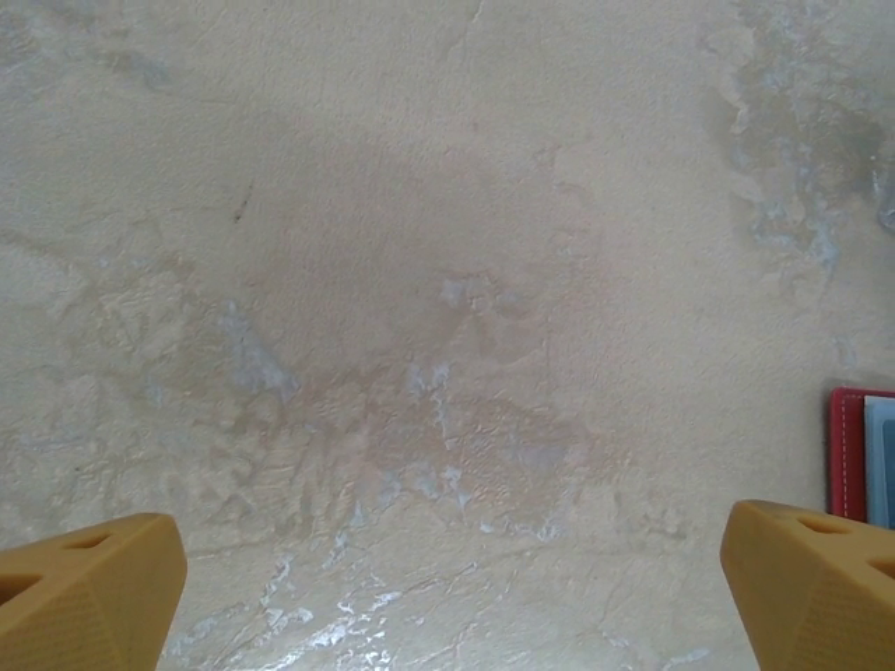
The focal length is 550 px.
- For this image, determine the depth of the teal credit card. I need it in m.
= 0.204
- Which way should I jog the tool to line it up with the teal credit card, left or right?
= right
